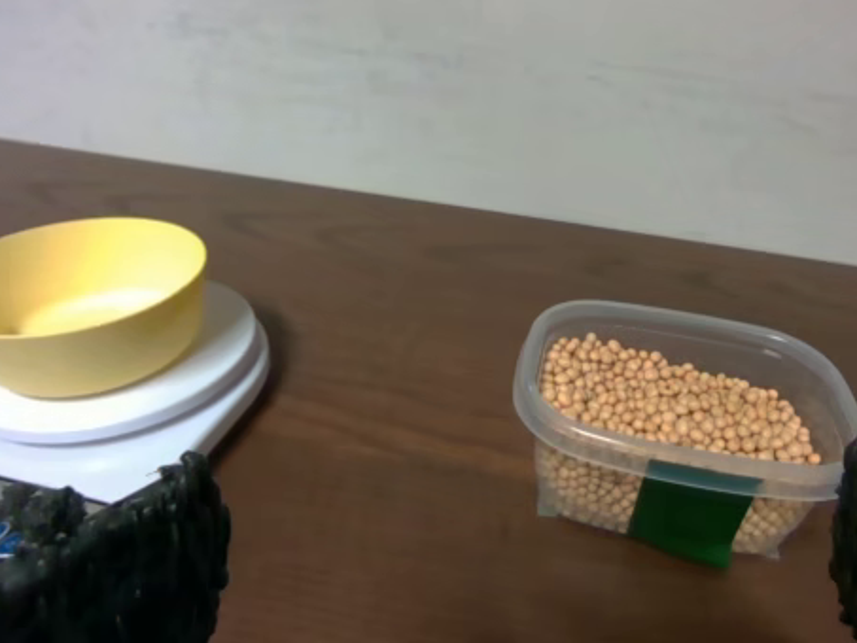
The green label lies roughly 8.0 inches from the fingertips.
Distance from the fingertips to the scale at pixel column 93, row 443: 10.9 inches.
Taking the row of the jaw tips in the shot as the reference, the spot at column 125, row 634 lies below it.
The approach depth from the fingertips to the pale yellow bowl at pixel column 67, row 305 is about 9.1 inches.
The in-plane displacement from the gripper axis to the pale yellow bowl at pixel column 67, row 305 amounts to 9.9 inches to the left and 2.8 inches down.
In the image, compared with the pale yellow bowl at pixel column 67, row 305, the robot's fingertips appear lower.
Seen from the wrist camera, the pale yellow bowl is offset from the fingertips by 9.9 inches to the left.
